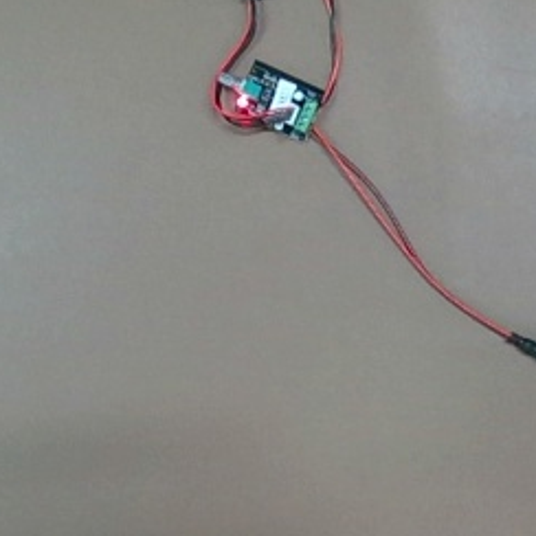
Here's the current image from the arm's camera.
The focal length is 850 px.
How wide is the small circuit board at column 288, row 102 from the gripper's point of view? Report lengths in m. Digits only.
0.035
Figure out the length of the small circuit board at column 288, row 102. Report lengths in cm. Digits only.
5.2
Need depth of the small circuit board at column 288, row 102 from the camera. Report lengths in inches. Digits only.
21.4
